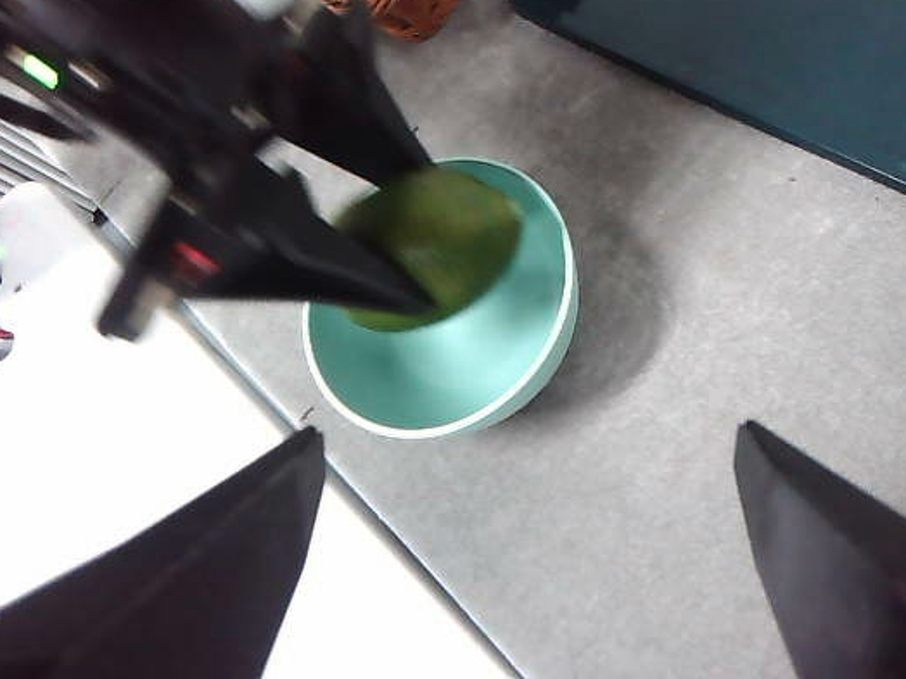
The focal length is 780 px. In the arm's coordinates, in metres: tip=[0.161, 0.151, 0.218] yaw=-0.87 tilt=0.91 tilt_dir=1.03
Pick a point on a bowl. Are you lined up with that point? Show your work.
Bowl: pixel (483, 358)
Spot straight below the gripper: (732, 571)
Gap right in the image ≈ -0.098 m
Gap up in the image ≈ 0.090 m
Image right, in the arm's axes = (cos(yaw), sin(yaw)) = (cos(-0.87), sin(-0.87)) = (0.645, -0.764)
Image up, in the arm's axes = (-sin(yaw), cos(yaw)) = (0.764, 0.645)
Move = gap right × image right + gap up × image up = -0.098 × (0.645, -0.764) + 0.090 × (0.764, 0.645) = (0.006, 0.133) m
New position = tip + move = (0.161, 0.151) + (0.006, 0.133) = (0.167, 0.284) m
Distance to move = √(0.006² + 0.133²) = 0.133 m
Lined up (within 0.02 m)? 0.133 ≥ 0.02, so no
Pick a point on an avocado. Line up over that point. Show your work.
Avocado: pixel (433, 244)
Spot straight below the gripper: (732, 571)
Gap right in the image ≈ -0.075 m
Gap up in the image ≈ 0.097 m
Image right, in the arm's axes = (cos(yaw), sin(yaw)) = (cos(-0.87), sin(-0.87)) = (0.645, -0.764)
Image up, in the arm's axes = (-sin(yaw), cos(yaw)) = (0.764, 0.645)
Move = gap right × image right + gap up × image up = -0.075 × (0.645, -0.764) + 0.097 × (0.764, 0.645) = (0.026, 0.120) m
New position = tip + move = (0.161, 0.151) + (0.026, 0.120) = (0.187, 0.271) m
Distance to move = √(0.026² + 0.120²) = 0.123 m
Already lined up (within 0.02 m)? 0.123 ≥ 0.02, so no
